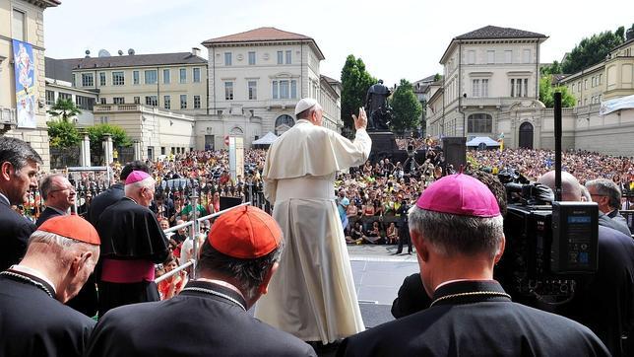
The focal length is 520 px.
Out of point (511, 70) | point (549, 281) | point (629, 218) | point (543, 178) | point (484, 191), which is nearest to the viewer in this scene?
point (484, 191)

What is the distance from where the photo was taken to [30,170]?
3.52m

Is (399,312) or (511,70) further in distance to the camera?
(511,70)

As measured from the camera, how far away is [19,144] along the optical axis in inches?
139

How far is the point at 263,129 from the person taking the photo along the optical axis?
234ft

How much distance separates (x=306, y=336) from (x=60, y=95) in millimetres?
70203

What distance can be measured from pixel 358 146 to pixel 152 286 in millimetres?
2217

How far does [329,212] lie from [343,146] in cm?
56

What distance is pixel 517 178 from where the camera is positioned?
3.93 metres

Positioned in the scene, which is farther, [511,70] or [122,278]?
[511,70]

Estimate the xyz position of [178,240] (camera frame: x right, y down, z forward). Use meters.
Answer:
(-2.40, 1.07, 8.97)

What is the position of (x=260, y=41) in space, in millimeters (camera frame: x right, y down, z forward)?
(-7846, -18898, 71562)

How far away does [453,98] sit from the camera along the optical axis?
7869cm

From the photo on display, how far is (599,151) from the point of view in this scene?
47.3 meters

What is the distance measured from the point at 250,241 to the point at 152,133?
55.5m

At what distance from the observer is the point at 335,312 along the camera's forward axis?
419cm

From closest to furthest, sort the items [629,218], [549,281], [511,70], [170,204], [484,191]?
[484,191]
[549,281]
[629,218]
[170,204]
[511,70]

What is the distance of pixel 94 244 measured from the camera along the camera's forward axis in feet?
7.90

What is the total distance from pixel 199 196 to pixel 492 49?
68.8m

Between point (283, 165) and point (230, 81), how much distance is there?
71546 mm

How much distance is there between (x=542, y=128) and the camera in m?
55.2

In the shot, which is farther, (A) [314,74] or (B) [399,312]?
(A) [314,74]

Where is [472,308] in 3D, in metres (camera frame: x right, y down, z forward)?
(0.45, 0.38, 1.50)
